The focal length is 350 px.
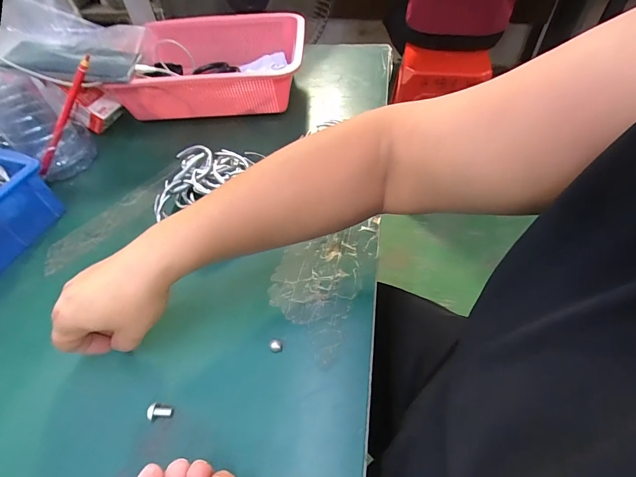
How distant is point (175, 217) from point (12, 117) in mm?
357

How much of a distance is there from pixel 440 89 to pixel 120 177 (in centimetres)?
99.6

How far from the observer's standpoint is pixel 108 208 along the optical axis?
1.425 ft

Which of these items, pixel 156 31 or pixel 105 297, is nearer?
pixel 105 297

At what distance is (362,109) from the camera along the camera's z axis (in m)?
0.569

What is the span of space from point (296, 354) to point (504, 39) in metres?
1.933

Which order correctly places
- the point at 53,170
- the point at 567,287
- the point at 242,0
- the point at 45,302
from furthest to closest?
1. the point at 242,0
2. the point at 53,170
3. the point at 45,302
4. the point at 567,287

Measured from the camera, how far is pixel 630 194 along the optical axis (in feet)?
0.500

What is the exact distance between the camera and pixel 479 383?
0.199 meters

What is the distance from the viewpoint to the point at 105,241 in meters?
0.403

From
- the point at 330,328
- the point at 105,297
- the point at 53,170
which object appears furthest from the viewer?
the point at 53,170

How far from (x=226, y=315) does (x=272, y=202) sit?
120 millimetres

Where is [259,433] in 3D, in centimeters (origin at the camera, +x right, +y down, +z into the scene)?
(-4.4, 14.8, 27.1)

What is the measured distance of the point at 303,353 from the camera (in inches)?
12.12

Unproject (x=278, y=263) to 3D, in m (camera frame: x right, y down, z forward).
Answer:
(-0.041, 0.026, 0.367)

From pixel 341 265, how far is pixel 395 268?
34.06 inches

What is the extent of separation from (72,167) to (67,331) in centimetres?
32.2

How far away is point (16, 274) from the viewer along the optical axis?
0.386 m

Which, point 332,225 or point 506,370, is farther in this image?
point 332,225

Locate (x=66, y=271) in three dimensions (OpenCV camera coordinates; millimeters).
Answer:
(-270, 35, 383)

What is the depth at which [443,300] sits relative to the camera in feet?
3.555

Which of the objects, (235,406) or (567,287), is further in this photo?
(235,406)

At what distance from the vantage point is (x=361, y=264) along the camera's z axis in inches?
14.20
